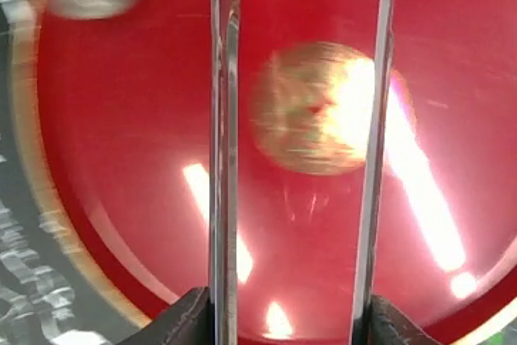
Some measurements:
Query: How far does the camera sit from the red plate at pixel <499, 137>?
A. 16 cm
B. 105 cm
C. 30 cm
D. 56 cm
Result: C. 30 cm
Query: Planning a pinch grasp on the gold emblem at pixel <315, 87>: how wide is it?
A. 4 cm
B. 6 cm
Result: B. 6 cm
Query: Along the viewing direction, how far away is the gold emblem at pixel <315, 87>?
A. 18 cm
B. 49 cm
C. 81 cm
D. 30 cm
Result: D. 30 cm
